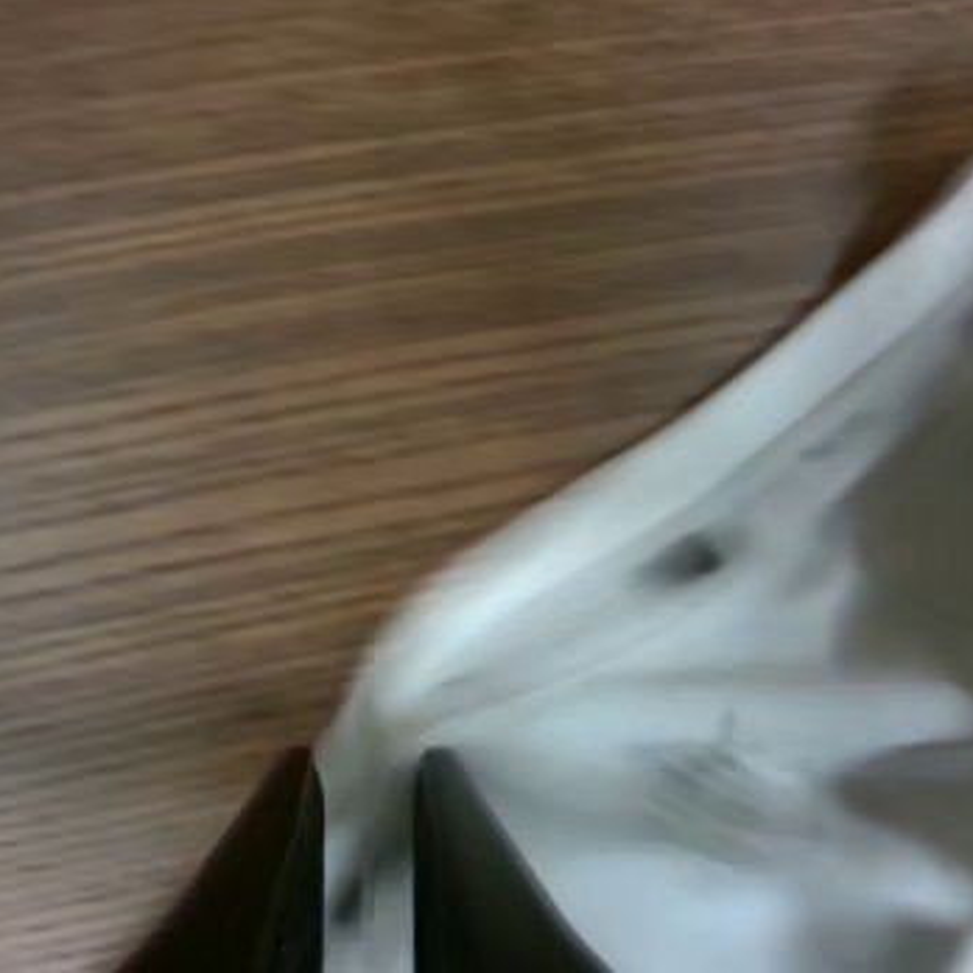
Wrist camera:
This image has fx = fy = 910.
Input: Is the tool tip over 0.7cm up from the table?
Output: yep
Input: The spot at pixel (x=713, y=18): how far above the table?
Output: Measured up from the table, the spot at pixel (x=713, y=18) is at 0.0cm.
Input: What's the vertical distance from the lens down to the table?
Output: The camera is 11.0cm above the table.
